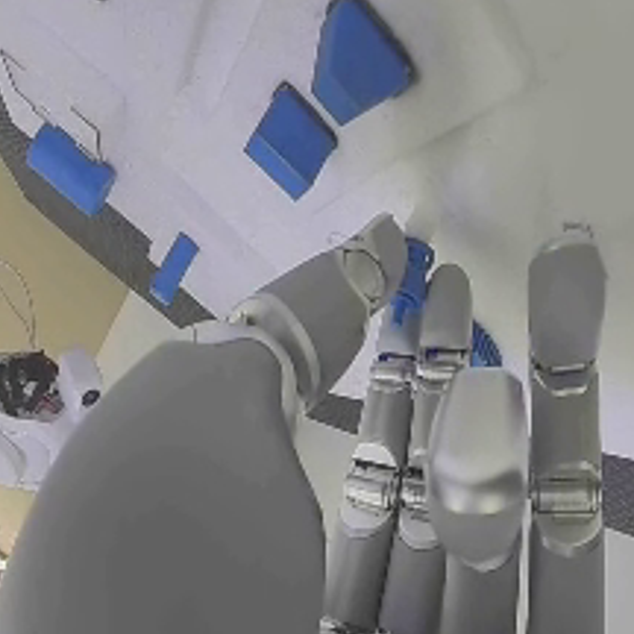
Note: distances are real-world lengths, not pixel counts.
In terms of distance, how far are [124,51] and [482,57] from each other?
135mm

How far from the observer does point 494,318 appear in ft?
0.488

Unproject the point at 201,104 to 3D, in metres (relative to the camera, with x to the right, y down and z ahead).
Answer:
(-0.045, -0.069, 0.151)

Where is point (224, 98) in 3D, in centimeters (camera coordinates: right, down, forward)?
(-3.0, -5.9, 12.6)

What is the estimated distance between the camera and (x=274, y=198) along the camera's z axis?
173mm

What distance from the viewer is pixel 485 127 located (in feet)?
0.305

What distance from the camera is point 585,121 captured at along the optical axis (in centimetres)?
7.6

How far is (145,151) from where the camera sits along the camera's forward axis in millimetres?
210

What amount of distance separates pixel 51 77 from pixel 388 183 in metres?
0.161

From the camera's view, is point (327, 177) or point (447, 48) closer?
point (447, 48)

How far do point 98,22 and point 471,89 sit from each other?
0.137 m

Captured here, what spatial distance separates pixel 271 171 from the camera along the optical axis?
0.373ft

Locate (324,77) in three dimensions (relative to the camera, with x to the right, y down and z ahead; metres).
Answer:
(0.002, -0.039, 0.078)

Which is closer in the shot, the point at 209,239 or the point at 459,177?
the point at 459,177

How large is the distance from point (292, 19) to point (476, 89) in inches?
1.77

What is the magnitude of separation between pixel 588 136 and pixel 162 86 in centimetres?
14.7

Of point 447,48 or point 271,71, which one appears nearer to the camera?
point 447,48

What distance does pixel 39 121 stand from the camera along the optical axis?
0.834 feet

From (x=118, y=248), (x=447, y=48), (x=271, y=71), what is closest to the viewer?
(x=447, y=48)

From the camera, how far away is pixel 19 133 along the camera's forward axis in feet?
1.154

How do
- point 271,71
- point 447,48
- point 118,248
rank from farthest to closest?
point 118,248 → point 271,71 → point 447,48

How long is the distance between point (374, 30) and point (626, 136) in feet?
0.188

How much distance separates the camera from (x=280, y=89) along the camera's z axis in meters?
0.108
